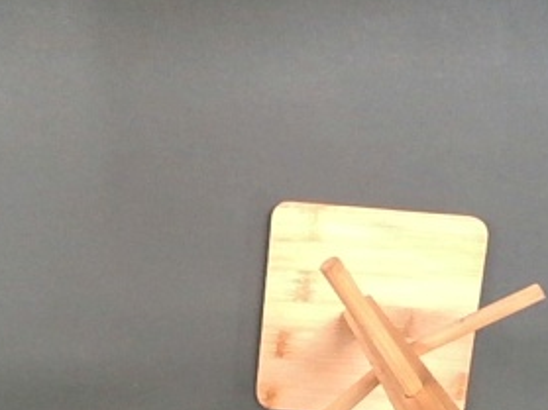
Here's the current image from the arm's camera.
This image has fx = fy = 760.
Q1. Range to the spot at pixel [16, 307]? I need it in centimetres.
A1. Approx. 58 cm

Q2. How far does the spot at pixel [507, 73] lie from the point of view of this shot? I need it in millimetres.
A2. Approx. 579 mm

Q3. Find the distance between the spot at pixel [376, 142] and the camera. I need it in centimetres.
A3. Approx. 58 cm

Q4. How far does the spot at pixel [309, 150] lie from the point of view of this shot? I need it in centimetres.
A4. Approx. 58 cm

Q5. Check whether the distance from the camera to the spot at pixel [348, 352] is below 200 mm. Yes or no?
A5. No

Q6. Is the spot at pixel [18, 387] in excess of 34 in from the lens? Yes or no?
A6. No

